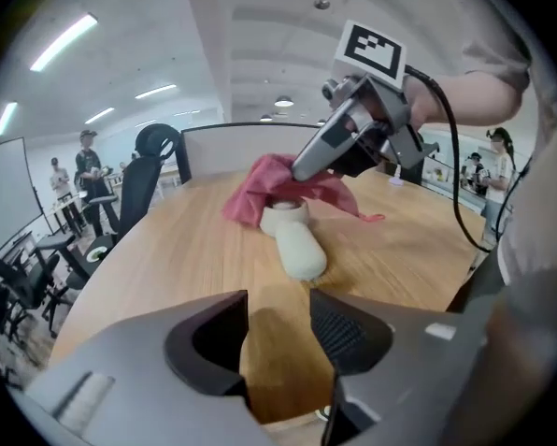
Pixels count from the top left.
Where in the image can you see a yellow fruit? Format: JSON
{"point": null}
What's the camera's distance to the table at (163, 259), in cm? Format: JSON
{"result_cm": 15.2}
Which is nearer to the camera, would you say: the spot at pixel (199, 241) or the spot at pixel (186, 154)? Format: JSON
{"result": "spot at pixel (199, 241)"}
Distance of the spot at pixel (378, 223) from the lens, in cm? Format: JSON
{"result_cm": 23.5}
